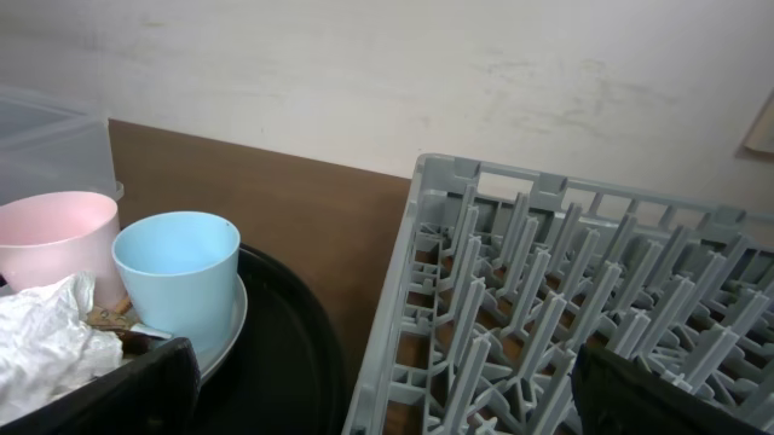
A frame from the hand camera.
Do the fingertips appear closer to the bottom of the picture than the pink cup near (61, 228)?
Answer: Yep
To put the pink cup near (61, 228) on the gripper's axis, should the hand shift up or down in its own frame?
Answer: Down
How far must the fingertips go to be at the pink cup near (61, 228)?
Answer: 31.3 centimetres
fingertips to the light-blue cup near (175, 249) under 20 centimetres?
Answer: Nope
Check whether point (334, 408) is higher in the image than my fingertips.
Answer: Nope
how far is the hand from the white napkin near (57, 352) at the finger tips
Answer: 22.5 centimetres
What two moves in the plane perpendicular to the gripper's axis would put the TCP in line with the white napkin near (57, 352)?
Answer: Left: 18.4 centimetres and down: 8.9 centimetres
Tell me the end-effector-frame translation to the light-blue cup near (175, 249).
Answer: Left: 15.7 centimetres, down: 7.3 centimetres and forward: 18.3 centimetres
